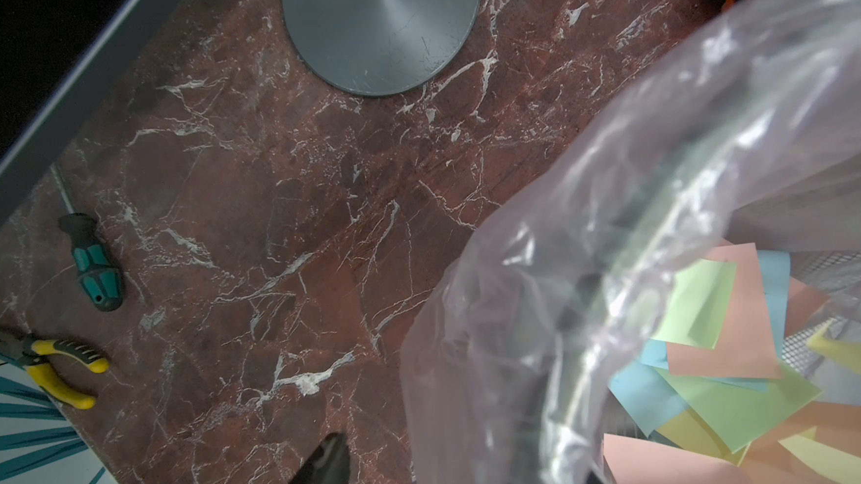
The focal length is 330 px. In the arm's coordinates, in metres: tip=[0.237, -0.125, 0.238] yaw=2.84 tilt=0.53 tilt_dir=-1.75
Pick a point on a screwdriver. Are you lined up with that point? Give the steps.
Screwdriver: pixel (94, 265)
Going straight down, the gripper lands at: (459, 326)
Offset right in the picture ≈ -0.366 m
Offset up in the picture ≈ 0.057 m
Picture right, in the arm's axes = (cos(yaw), sin(yaw)) = (cos(2.84), sin(2.84)) = (-0.955, 0.297)
Picture up, in the arm's axes = (-sin(yaw), cos(yaw)) = (-0.297, -0.955)
Move = offset right × picture right + offset up × picture up = -0.366 × (-0.955, 0.297) + 0.057 × (-0.297, -0.955) = (0.333, -0.163) m
New position = tip + move = (0.237, -0.125) + (0.333, -0.163) = (0.570, -0.288) m
Distance to move = √(0.333² + (-0.163)²) = 0.371 m
Lined up (within 0.02 m)? 0.371 ≥ 0.02, so no
